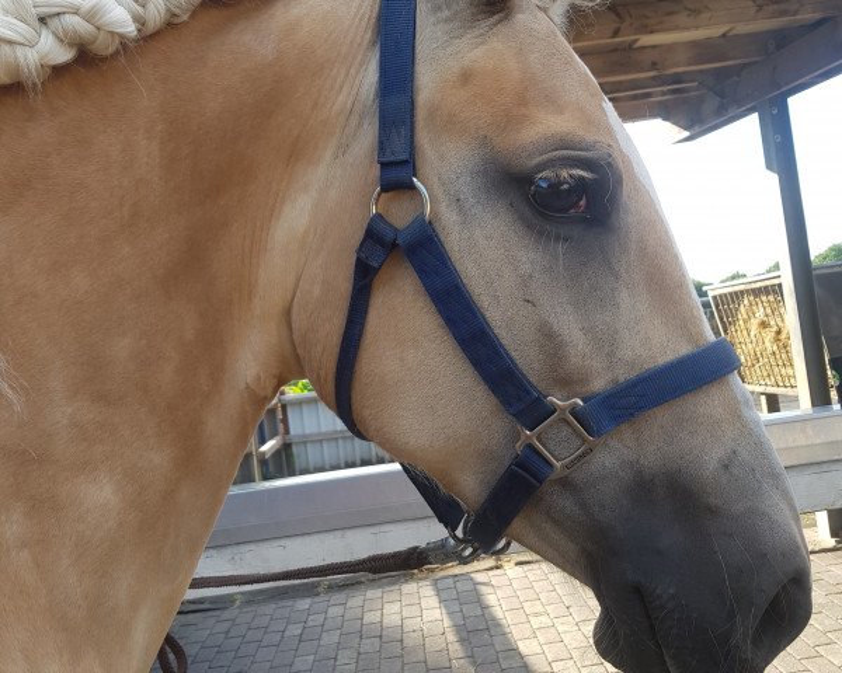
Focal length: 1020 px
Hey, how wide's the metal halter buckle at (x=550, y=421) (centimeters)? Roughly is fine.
6 cm

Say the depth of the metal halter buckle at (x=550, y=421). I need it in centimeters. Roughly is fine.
71 cm

